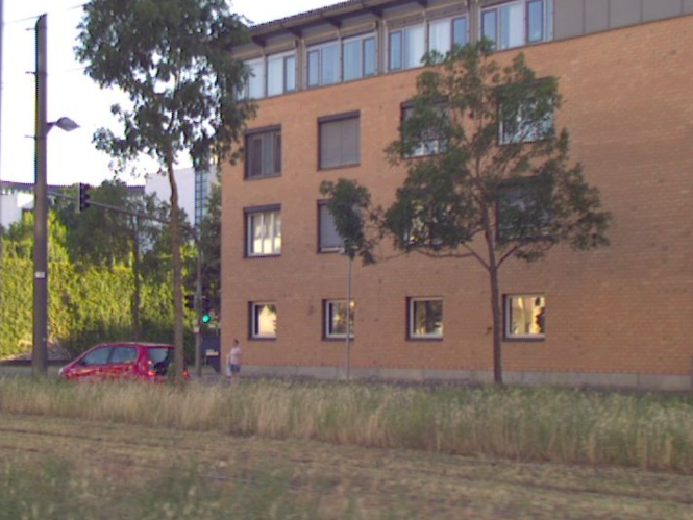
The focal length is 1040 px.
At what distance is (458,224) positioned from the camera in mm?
28753

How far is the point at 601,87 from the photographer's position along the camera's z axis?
3449 centimetres

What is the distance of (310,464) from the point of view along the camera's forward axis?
10.6 m

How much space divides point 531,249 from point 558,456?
19.1 m

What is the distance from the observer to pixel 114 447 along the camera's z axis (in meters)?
11.9

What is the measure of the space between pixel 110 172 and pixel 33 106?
14.7 m

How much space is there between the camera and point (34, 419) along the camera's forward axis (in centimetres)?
1598

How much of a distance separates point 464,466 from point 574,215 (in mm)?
24959

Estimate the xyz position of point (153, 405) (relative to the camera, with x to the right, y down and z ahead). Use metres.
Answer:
(-3.02, 2.22, 15.99)

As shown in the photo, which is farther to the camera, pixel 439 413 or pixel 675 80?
pixel 675 80

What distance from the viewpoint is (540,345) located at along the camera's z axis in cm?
3499

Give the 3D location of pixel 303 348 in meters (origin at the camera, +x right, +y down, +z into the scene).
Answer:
(-1.73, 3.36, 40.48)

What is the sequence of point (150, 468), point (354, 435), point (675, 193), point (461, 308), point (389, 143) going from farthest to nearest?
point (461, 308)
point (675, 193)
point (389, 143)
point (354, 435)
point (150, 468)

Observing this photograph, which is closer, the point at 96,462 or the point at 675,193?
the point at 96,462

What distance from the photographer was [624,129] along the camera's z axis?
1337 inches

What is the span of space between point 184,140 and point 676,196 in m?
17.9

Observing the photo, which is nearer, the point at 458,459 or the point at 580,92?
the point at 458,459

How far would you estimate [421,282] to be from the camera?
3763 centimetres

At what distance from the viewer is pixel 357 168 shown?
39.6m

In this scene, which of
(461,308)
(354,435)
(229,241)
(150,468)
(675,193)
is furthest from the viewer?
(229,241)

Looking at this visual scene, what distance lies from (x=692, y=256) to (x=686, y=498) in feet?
81.7

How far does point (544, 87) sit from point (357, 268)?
42.0 ft

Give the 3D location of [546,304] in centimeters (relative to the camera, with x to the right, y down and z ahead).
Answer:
(639, 145, 3494)
